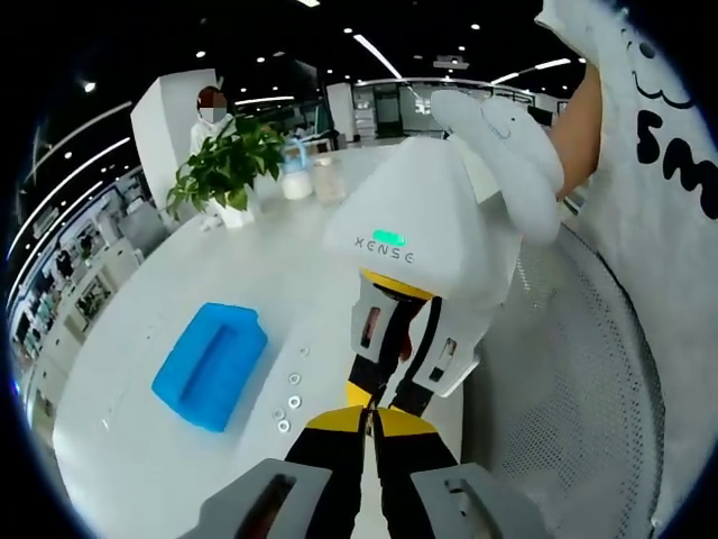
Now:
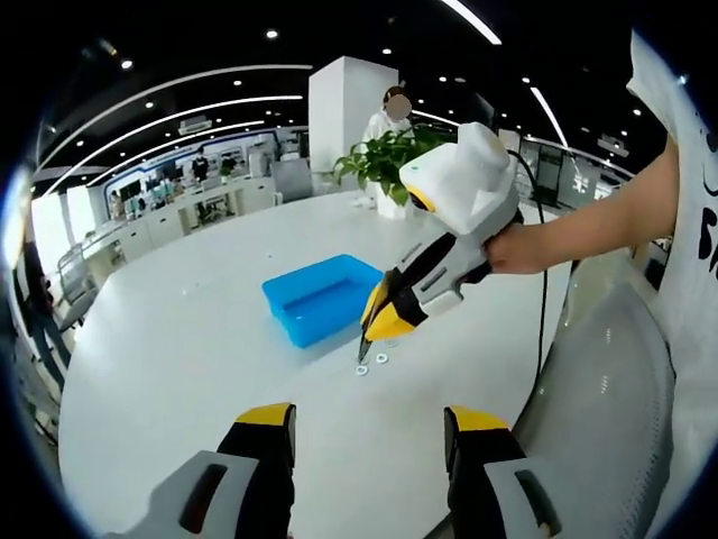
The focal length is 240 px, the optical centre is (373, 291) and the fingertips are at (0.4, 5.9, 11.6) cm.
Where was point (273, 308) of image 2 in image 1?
[174, 407]
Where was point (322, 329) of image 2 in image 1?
[227, 401]
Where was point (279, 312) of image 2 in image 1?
[182, 408]
